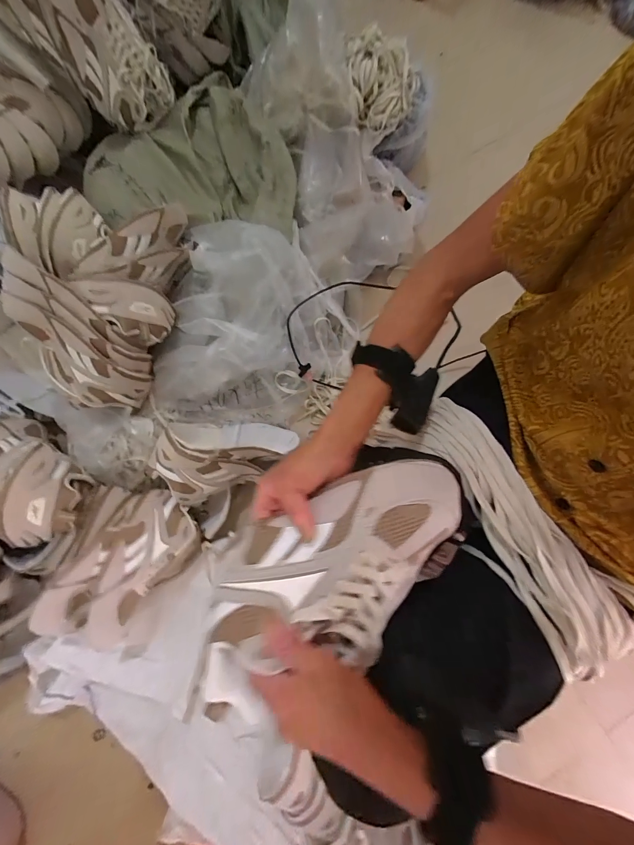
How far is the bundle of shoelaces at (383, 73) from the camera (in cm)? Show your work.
Endpoints: (373, 23), (395, 130)
True span: about 21.2 cm
Span in pixels = sqrt((395 - 373)^2 + (130 - 23)^2) = 109 px
Focal length: about 320 px
Distance = focal length * true span / span in pixels = 320 * 21.2 / 109 = 62.2 cm
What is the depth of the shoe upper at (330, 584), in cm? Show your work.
Endpoints: (203, 663), (463, 493)
True span: about 26.2 cm
Span in pixels = sqrt((463 - 203)^2 + (663 - 493)^2) = 311 px
Distance = focal length * true span / span in pixels = 320 * 26.2 / 311 = 27.0 cm
